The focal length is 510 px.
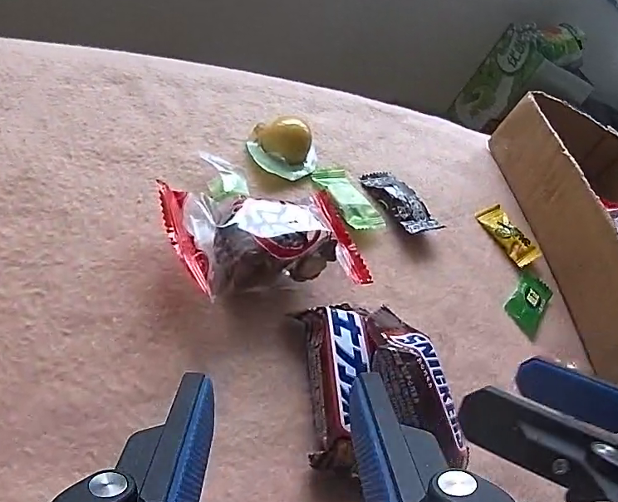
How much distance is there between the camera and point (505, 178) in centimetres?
37.6

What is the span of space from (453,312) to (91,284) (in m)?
0.175

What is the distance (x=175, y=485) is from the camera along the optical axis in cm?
7.8

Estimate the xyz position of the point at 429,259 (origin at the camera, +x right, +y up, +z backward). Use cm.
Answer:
(6.6, -0.5, -27.4)

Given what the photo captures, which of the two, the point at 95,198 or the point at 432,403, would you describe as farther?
the point at 95,198

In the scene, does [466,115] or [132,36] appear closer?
[132,36]

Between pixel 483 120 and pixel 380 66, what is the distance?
0.229 metres

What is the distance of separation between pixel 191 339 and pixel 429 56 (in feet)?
2.726

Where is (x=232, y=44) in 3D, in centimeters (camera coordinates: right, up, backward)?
(-11.6, 31.9, -74.0)

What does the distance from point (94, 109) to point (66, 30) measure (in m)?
0.520

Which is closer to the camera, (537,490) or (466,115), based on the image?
(537,490)

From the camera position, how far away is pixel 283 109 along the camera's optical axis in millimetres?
300

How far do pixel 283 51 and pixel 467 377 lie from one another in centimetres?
67.6

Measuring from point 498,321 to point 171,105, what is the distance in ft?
0.700

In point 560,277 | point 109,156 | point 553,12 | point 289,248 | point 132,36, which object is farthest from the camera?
point 553,12

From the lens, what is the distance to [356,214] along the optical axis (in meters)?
0.259

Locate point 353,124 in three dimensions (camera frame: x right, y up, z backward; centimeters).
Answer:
(2.9, 8.2, -32.4)

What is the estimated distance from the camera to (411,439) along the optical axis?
94 mm

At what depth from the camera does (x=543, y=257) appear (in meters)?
0.332

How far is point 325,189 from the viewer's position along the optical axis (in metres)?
0.266

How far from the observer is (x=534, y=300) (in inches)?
11.27

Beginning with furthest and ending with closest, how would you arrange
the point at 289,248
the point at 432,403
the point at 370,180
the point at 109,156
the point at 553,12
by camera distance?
the point at 553,12 > the point at 370,180 > the point at 109,156 > the point at 289,248 > the point at 432,403

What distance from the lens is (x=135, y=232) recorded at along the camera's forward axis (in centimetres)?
20.0
